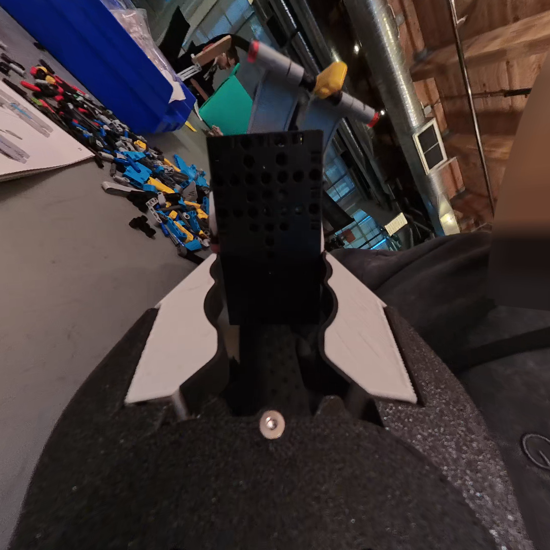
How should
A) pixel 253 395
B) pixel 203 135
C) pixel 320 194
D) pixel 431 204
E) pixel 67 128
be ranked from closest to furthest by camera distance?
pixel 320 194, pixel 253 395, pixel 67 128, pixel 203 135, pixel 431 204

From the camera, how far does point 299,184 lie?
0.395 feet

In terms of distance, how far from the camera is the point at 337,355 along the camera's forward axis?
2.83 inches

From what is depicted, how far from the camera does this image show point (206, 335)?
0.256ft

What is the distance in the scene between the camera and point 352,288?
3.98 inches

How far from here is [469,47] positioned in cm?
257.2

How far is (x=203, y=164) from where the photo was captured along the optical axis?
65.1 centimetres

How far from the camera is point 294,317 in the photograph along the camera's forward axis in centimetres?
14.3

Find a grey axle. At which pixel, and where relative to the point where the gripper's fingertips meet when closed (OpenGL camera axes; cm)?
[285,63], offset (0.5, 8.5, 4.4)

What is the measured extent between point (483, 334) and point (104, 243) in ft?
1.25

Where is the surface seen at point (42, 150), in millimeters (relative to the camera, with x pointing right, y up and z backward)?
(-202, 108, -200)

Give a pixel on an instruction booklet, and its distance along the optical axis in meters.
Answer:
(27, 140), 0.194 meters

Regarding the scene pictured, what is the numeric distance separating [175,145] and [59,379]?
56.1 centimetres

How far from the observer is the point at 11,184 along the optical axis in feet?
0.54

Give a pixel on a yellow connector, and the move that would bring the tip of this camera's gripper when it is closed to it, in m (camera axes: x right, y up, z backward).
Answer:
[330, 78], offset (0.026, 0.078, 0.044)

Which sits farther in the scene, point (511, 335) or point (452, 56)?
point (452, 56)

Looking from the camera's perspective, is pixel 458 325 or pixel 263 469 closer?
pixel 263 469

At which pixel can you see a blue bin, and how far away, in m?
[98, 59], 0.330 m

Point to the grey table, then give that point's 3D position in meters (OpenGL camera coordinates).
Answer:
(59, 267), at (-0.146, 0.005, -0.156)

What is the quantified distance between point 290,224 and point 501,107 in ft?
14.61

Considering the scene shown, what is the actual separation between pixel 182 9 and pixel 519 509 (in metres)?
7.18

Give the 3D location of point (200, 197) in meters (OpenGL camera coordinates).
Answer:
(-0.132, 0.138, -0.410)
